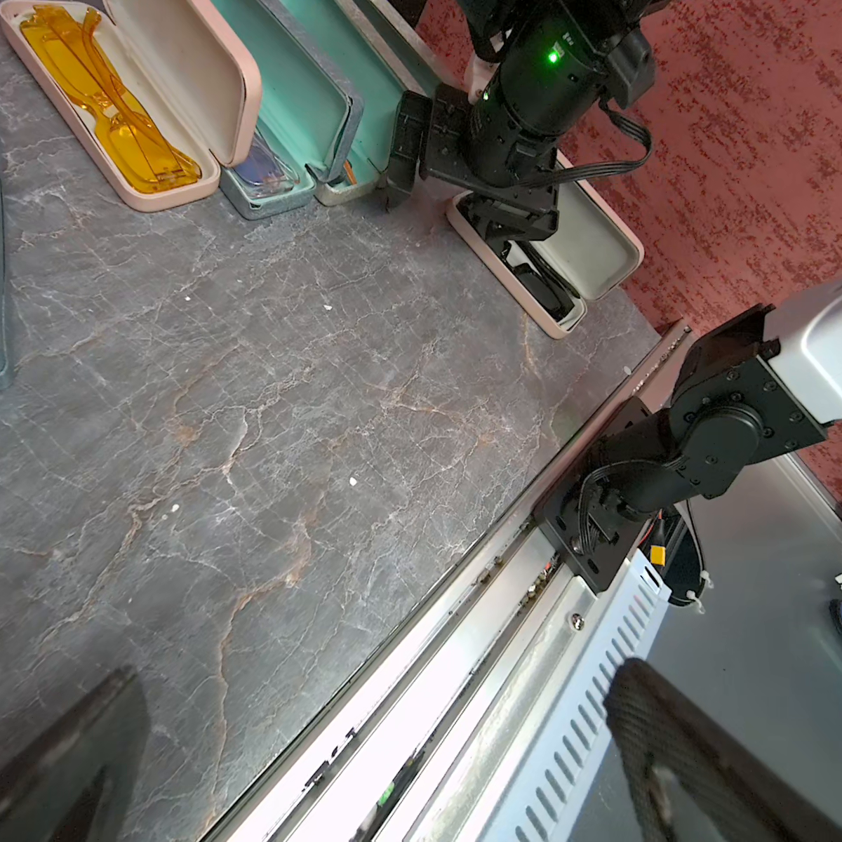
how much the gripper must go left-right, up-down and front-back for touching the case at column 182, row 59 (inches)? Round it. Format: JSON Use signs: + is left and down and forward.
=> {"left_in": 5, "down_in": -6, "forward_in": 13}
